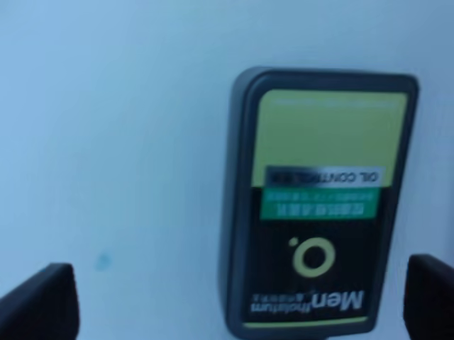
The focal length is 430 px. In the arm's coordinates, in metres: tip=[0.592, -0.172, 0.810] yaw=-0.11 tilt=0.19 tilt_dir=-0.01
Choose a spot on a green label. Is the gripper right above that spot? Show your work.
Green label: at (282, 203)
Spot straight below the gripper: (201, 170)
Gap right in the picture ≈ 0.033 m
Gap up in the picture ≈ -0.009 m
Picture right, in the arm's axes = (cos(yaw), sin(yaw)) = (cos(-0.11), sin(-0.11)) = (0.994, -0.110)
Picture up, in the arm's axes = (-sin(yaw), cos(yaw)) = (0.110, 0.994)
Move = gap right × picture right + gap up × picture up = 0.033 × (0.994, -0.110) + (-0.009) × (0.110, 0.994) = (0.032, -0.013) m
Target = tip + move = (0.592, -0.172) + (0.032, -0.013) = (0.624, -0.185) m
Length of the move = √(0.032² + (-0.013)²) = 0.035 m
Lined up (within 0.02 m)? 0.035 ≥ 0.02, so no
